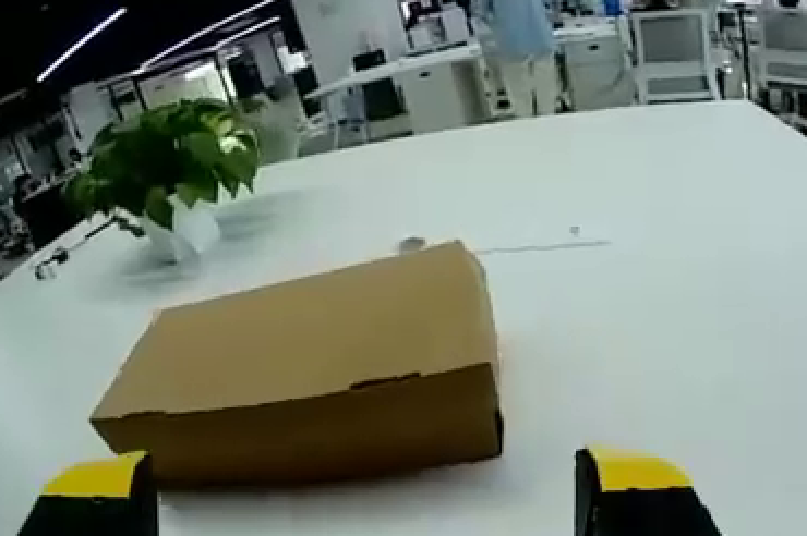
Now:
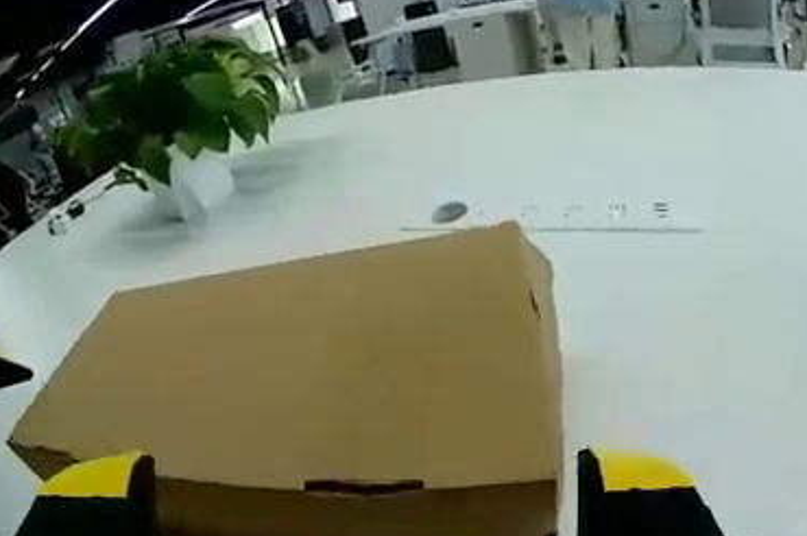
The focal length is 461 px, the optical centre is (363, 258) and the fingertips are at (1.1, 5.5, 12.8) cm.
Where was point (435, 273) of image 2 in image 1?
[397, 280]
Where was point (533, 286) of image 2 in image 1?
[478, 279]
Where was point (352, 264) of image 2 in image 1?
[332, 280]
